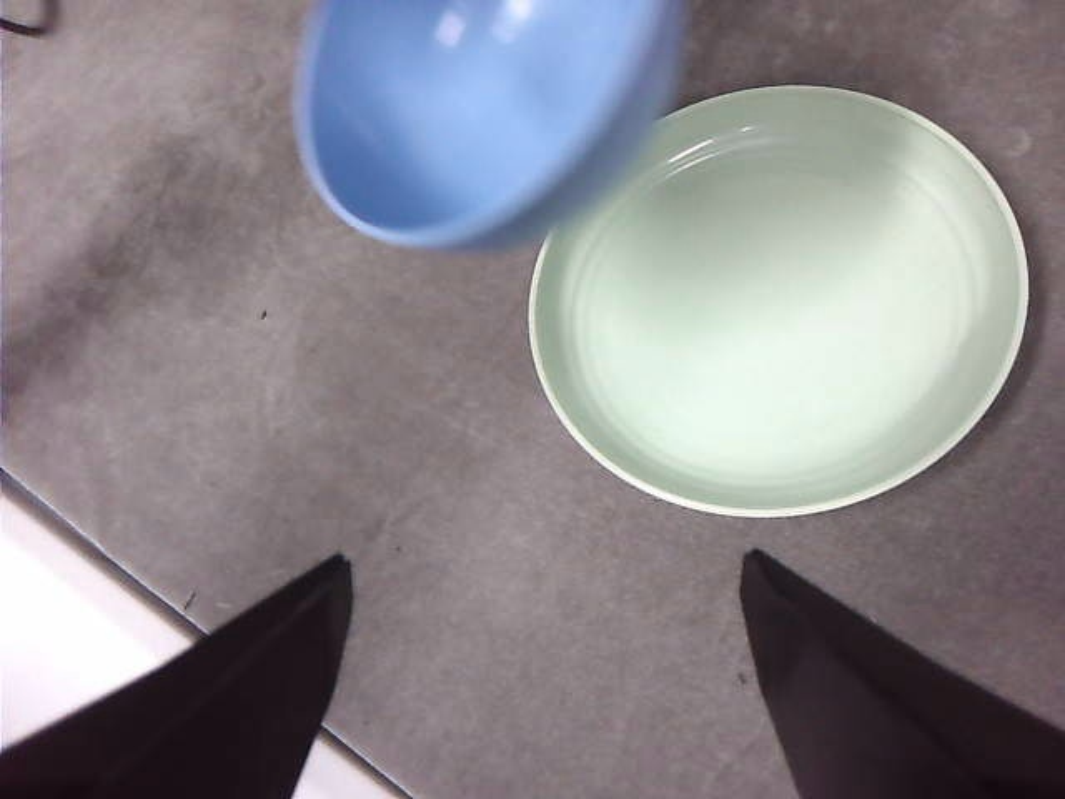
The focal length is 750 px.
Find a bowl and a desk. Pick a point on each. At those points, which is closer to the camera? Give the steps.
Bowl: pixel (475, 109), depth ~ 32.5 cm
Desk: pixel (67, 633), depth ~ 38.5 cm
Comparison: 32.5 < 38.5
Answer: bowl
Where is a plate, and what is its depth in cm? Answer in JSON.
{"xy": [782, 300], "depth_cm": 33.4}
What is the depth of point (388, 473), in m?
0.365
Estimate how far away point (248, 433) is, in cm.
39.8
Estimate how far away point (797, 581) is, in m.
0.109
